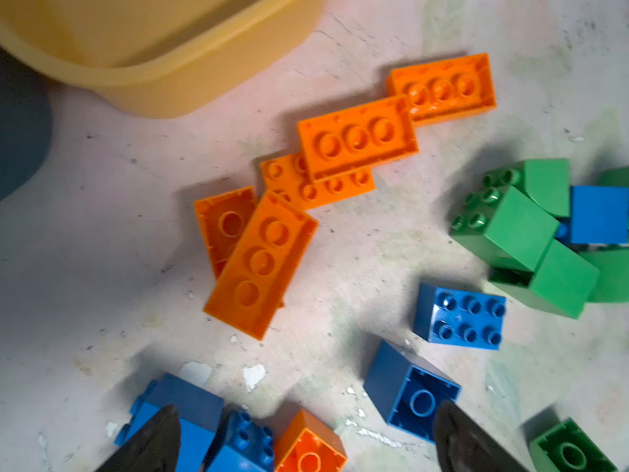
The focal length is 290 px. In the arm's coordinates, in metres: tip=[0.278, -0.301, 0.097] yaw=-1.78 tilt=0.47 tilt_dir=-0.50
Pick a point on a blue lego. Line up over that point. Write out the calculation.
Blue lego: pixel (460, 317)
Where the gripper would land: (283, 332)
Error right in the picture ≈ 0.106 m
Error up in the picture ≈ 0.010 m
Picture right, in the arm's axes = (cos(yaw), sin(yaw)) = (cos(-1.78), sin(-1.78)) = (-0.208, -0.978)
Picture up, in the arm's axes = (-sin(yaw), cos(yaw)) = (0.978, -0.208)
Move = error right × picture right + error up × picture up = 0.106 × (-0.208, -0.978) + 0.010 × (0.978, -0.208) = (-0.012, -0.106) m
Goal = tip + move = (0.278, -0.301) + (-0.012, -0.106) = (0.266, -0.407) m
Distance to move = √((-0.012)² + (-0.106)²) = 0.107 m
Lined up before the move (within 0.02 m)? 0.107 ≥ 0.02, so no
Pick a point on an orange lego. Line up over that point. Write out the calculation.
Orange lego: pixel (449, 87)
Where the gripper would land: (283, 332)
Error right in the picture ≈ 0.098 m
Error up in the picture ≈ 0.139 m
Picture right, in the arm's axes = (cos(yaw), sin(yaw)) = (cos(-1.78), sin(-1.78)) = (-0.208, -0.978)
Picture up, in the arm's axes = (-sin(yaw), cos(yaw)) = (0.978, -0.208)
Move = error right × picture right + error up × picture up = 0.098 × (-0.208, -0.978) + 0.139 × (0.978, -0.208) = (0.116, -0.125) m
Goal = tip + move = (0.278, -0.301) + (0.116, -0.125) = (0.394, -0.426) m
Distance to move = √(0.116² + (-0.125)²) = 0.171 m
Lined up before the move (within 0.02 m)? 0.171 ≥ 0.02, so no
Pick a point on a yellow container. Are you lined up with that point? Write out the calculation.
Yellow container: pixel (155, 37)
Where the gripper would land: (283, 332)
Error right in the picture ≈ -0.070 m
Error up in the picture ≈ 0.158 m
Picture right, in the arm's axes = (cos(yaw), sin(yaw)) = (cos(-1.78), sin(-1.78)) = (-0.208, -0.978)
Picture up, in the arm's axes = (-sin(yaw), cos(yaw)) = (0.978, -0.208)
Move = error right × picture right + error up × picture up = -0.070 × (-0.208, -0.978) + 0.158 × (0.978, -0.208) = (0.169, 0.036) m
Goal = tip + move = (0.278, -0.301) + (0.169, 0.036) = (0.447, -0.265) m
Distance to move = √(0.169² + 0.036²) = 0.173 m
Lined up (within 0.02 m)? 0.173 ≥ 0.02, so no
